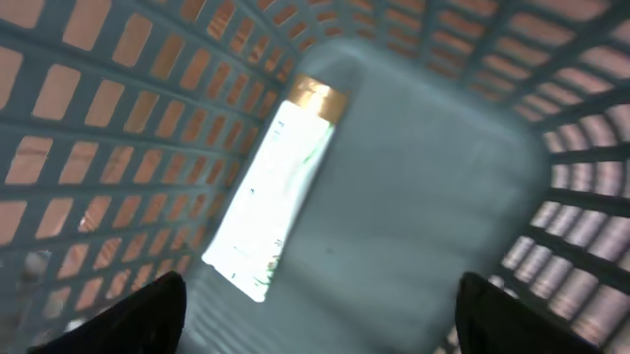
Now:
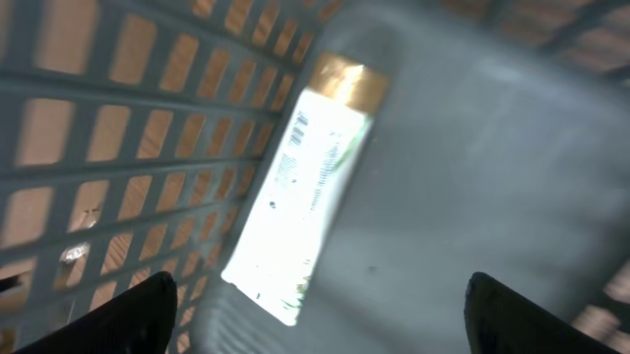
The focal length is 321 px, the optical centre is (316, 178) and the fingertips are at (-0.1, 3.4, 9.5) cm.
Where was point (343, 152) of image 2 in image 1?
[312, 149]
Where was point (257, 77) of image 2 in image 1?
[248, 88]
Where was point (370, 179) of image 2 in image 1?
[332, 174]
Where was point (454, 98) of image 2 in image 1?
[397, 115]
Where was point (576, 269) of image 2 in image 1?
[480, 249]
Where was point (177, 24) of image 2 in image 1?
[199, 41]
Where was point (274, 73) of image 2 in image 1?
[261, 87]
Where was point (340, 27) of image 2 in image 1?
[314, 57]
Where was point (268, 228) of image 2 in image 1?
[246, 211]
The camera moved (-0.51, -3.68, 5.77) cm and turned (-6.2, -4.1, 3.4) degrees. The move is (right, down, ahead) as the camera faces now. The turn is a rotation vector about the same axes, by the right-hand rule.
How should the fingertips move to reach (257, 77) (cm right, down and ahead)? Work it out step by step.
In image 1: (248, 88)
Lens distortion: small
Without the rotation = (248, 88) rotated by (6.2, 4.1, -3.4) degrees = (263, 54)
Disparity in y = 54 - 77 = -23 px
Pixels from centre = 54 - 178 = -124 px
Depth = (focal length * move down - pixels from centre * move ahead) / disparity = (321 * (-3.68) - (-124) * 5.77) / (-23) = (-1181.28 - (-715.48)) / (-23) = -465.8 / (-23) = 20.3 cm
Right of the camera = (x - centre x) * depth / focal length = (257 - 316) * 20.3 / 321 = -3.7 cm
Down from the camera = (y - centre y) * depth / focal length = (77 - 178) * 20.3 / 321 = -6.4 cm
From the fingertips = (right, down, depth) - fingertips = (-3.7, -6.4, 20.3) - (-0.1, 3.4, 9.5) = (-3.6, -9.8, 10.8) cm
Between the fingers? no
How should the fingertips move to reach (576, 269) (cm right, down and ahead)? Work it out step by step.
In image 1: (480, 249)
Lens distortion: small
Without the rotation = (480, 249) rotated by (6.2, 4.1, -3.4) degrees = (510, 205)
Disparity in x = 510 - 576 = -66 px
Pixels from centre = 510 - 316 = 194 px
Depth = (focal length * move right - pixels from centre * move ahead) / disparity = (321 * (-0.51) - 194 * 5.77) / (-66) = (-163.71 - 1119.38) / (-66) = -1283.09 / (-66) = 19.4 cm
Right of the camera: about 16.0 cm
Down from the camera: about 5.6 cm
From the fingertips = (right, down, depth) - fingertips = (16.0, 5.6, 19.4) - (-0.1, 3.4, 9.5) = (16.1, 2.2, 9.9) cm
Between the fingers? no
